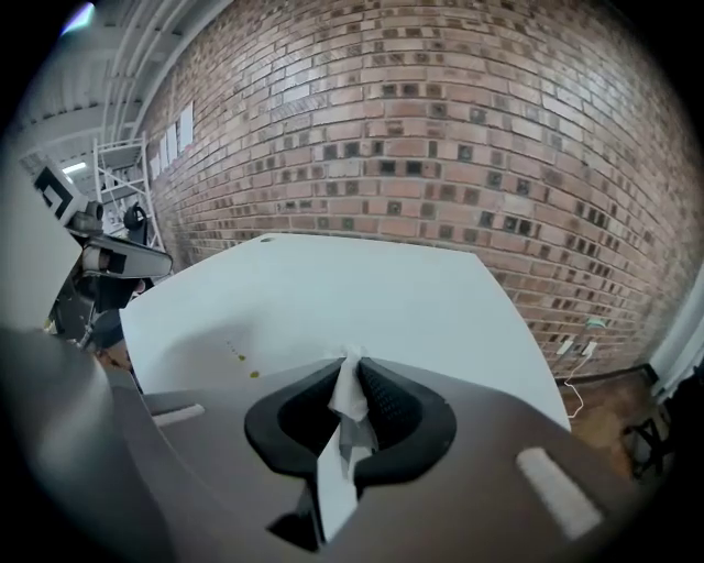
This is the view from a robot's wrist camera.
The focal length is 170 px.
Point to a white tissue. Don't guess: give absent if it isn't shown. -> [351, 398]
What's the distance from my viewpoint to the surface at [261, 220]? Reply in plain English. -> Its depth is about 26.3 in.
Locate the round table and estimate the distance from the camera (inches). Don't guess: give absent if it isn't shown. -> absent
